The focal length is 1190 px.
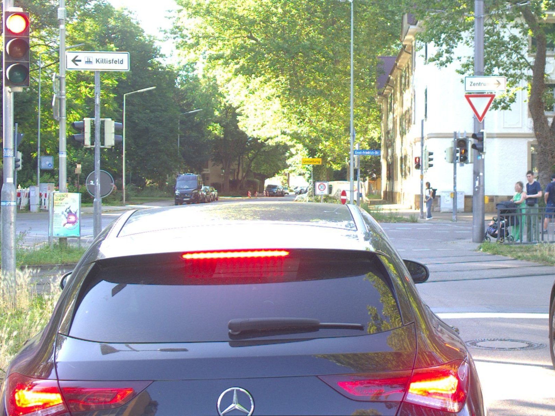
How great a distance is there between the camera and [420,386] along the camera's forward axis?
3810 mm

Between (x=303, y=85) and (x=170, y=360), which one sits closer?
(x=170, y=360)

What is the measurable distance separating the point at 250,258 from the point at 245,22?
6437 cm

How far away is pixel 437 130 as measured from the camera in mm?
61115

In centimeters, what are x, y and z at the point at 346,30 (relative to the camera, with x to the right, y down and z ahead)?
(366, -941, 6324)

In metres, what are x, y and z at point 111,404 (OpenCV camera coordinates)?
(-0.50, 0.59, 3.63)

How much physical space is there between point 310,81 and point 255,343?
62.1m

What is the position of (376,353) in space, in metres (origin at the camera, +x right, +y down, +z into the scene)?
(0.31, 0.45, 3.73)

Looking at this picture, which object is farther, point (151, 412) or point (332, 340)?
point (332, 340)

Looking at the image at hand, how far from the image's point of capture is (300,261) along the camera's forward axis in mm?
3982

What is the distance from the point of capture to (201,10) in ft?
221

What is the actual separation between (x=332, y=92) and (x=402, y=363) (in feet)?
194

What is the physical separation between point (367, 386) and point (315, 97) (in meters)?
59.7

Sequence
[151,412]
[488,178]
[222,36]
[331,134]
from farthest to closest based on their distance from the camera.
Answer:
[222,36], [331,134], [488,178], [151,412]

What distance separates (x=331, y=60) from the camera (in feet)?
205

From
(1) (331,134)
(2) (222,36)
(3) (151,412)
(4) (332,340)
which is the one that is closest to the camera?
(3) (151,412)

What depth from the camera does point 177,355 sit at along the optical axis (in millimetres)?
3815

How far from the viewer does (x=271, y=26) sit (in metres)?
63.7

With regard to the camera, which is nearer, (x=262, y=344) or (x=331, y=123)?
(x=262, y=344)

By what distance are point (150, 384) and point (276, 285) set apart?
617 mm

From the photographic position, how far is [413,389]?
12.1 ft

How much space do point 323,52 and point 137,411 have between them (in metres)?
58.0

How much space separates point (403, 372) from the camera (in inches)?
149
